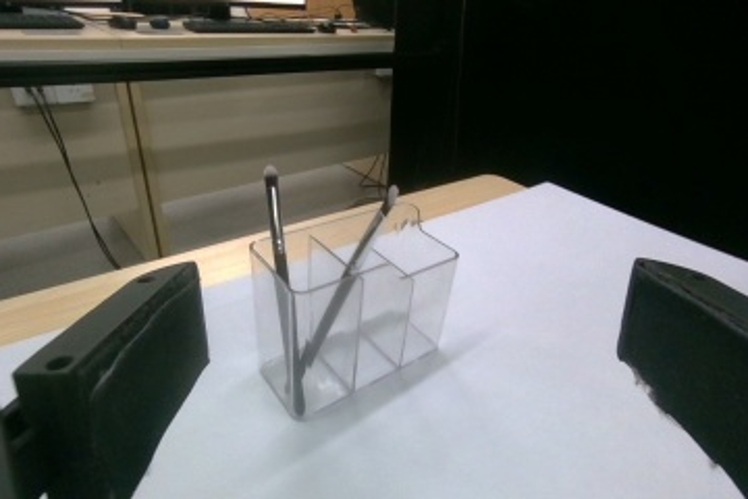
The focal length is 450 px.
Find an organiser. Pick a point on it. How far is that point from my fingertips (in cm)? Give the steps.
Where the fingertips would meet: pixel (407, 279), depth ≈ 11.4 cm
Organiser: pixel (358, 306), depth ≈ 26.2 cm
Forward = object depth - fingertip depth = 26.2 - 11.4 = 14.8 cm
Right of the fingertips ≈ -1.6 cm
Down from the fingertips ≈ 2.6 cm
Straight-line distance = √(forward² + right² + down²) = √(14.8² + (-1.6)² + 2.6²) = 15.1 cm
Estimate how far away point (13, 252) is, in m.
1.414
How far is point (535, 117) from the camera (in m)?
1.291
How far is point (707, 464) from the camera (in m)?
0.278
